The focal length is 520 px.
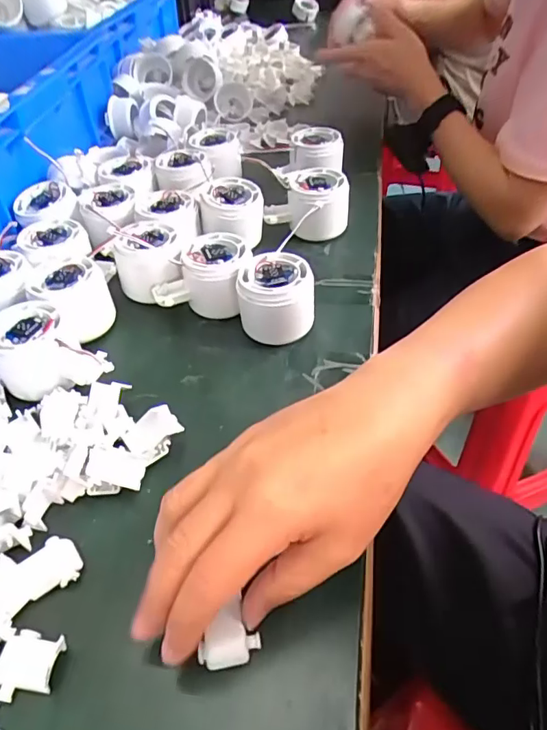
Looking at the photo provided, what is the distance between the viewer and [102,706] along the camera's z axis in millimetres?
239

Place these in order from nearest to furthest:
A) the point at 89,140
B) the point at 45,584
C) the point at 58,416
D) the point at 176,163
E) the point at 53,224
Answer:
1. the point at 45,584
2. the point at 58,416
3. the point at 53,224
4. the point at 176,163
5. the point at 89,140

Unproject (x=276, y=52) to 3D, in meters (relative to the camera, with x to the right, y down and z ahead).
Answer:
(0.005, -0.516, 0.856)

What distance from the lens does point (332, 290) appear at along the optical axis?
45.3 cm

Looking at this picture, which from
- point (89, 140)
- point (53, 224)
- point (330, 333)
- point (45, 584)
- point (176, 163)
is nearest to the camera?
point (45, 584)

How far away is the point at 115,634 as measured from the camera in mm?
263

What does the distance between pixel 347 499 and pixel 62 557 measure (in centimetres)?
16.7

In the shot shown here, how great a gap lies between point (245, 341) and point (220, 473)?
187mm

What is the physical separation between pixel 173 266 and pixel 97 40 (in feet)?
1.256

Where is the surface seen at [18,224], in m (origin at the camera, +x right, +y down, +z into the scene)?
(-0.236, -0.130, 0.479)

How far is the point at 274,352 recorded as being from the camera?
0.404 metres

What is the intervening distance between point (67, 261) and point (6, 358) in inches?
4.15

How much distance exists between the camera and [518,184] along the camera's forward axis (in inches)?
22.78

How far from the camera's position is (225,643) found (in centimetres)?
24.7

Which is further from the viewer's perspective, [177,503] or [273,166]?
[273,166]

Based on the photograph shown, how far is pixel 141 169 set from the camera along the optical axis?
0.531m

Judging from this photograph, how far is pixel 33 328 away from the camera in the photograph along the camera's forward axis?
0.362 m

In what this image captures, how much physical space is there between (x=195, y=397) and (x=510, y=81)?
597mm

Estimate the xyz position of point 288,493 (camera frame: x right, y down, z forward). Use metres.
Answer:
(0.006, 0.054, 0.217)

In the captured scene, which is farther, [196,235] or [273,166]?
[273,166]

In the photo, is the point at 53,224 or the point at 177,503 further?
the point at 53,224

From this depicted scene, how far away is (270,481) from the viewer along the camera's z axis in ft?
0.718

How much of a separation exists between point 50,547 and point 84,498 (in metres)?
0.033
